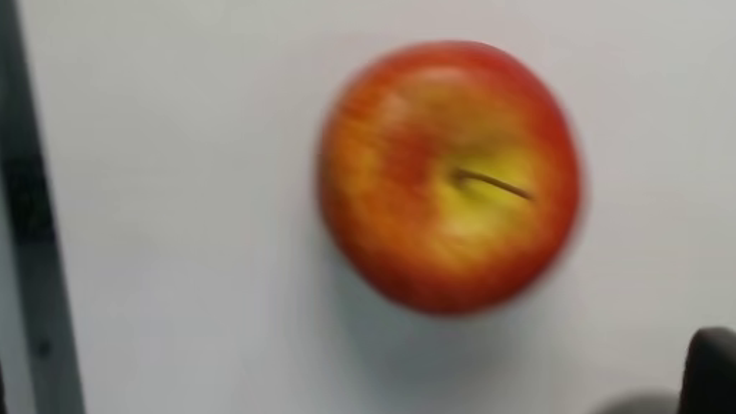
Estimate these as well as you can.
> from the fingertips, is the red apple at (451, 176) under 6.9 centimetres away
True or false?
false
